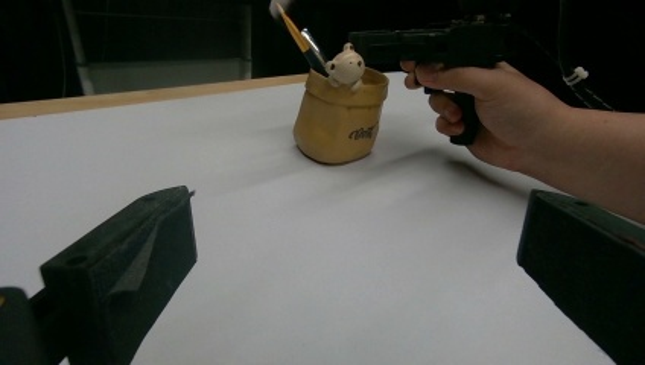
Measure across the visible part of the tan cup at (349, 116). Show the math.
True size ≈ 7.4 cm
Opposite edges: (301, 103), (378, 124)
Apparent size = √((378 - 301)² + (124 - 103)²) = 80 px
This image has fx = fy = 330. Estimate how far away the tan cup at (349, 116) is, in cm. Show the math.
Depth = focal length · true size / apparent size = 330 · 7.4 / 80 = 30.5 cm
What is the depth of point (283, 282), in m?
0.192
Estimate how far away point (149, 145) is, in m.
0.299
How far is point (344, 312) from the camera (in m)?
0.181
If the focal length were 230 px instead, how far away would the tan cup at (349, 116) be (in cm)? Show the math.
Depth = focal length · true size / apparent size = 230 · 7.4 / 80 = 21.3 cm
